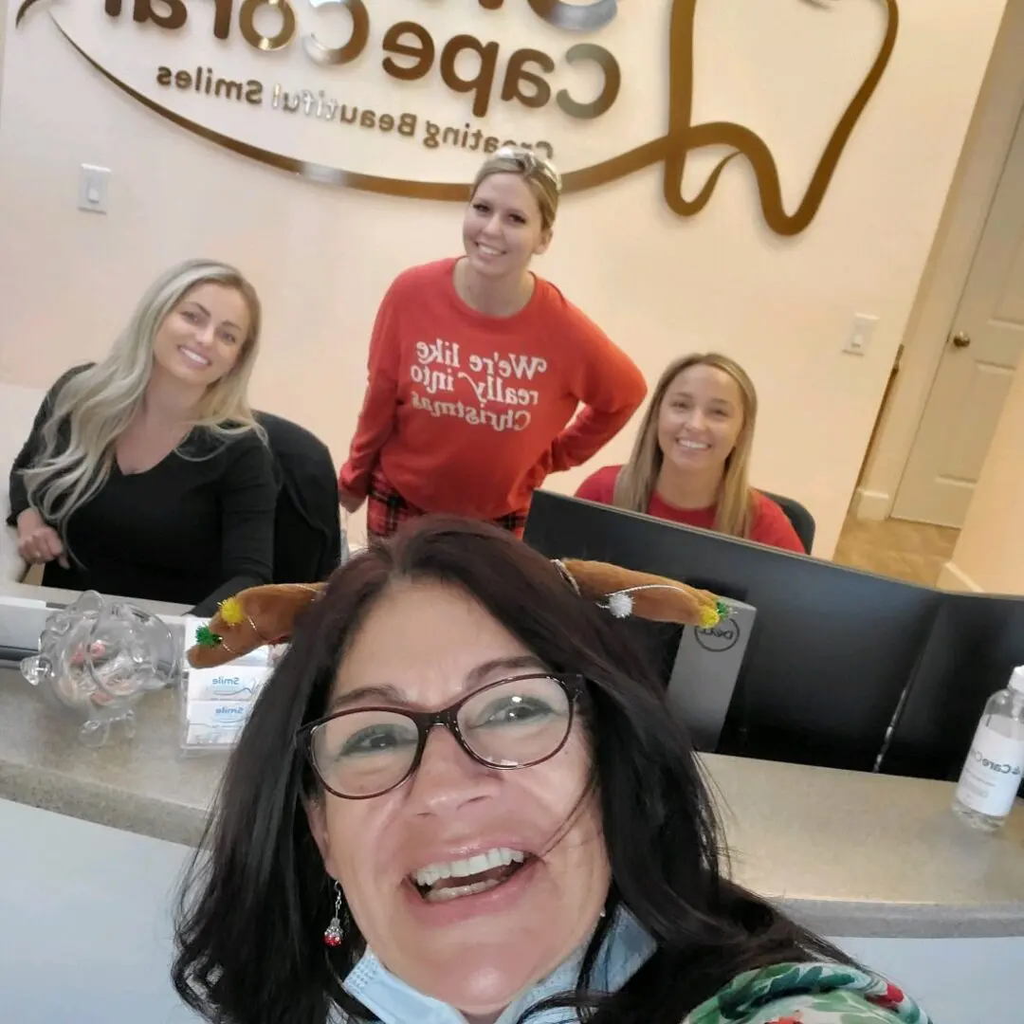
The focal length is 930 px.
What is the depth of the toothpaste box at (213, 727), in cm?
102.1
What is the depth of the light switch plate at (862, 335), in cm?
309.4
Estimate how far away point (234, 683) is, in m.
1.024
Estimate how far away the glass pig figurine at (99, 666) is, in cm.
101.9
